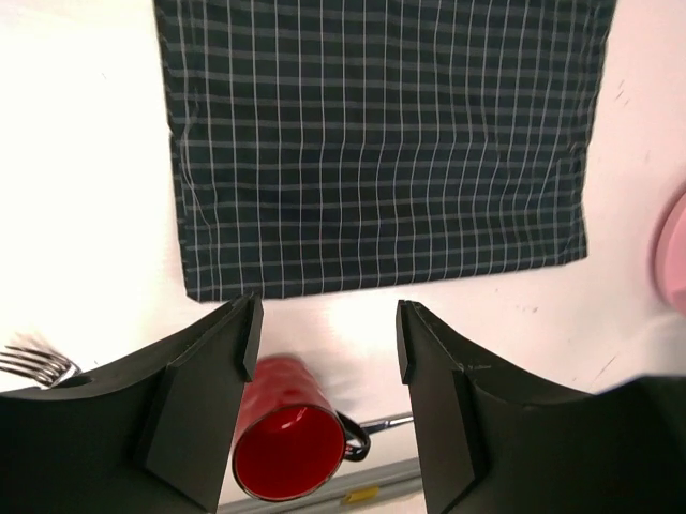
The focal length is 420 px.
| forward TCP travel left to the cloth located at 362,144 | 21.6 centimeters |
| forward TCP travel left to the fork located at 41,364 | 5.9 centimeters |
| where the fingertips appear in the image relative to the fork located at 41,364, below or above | above |
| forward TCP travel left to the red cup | 3.6 centimeters |
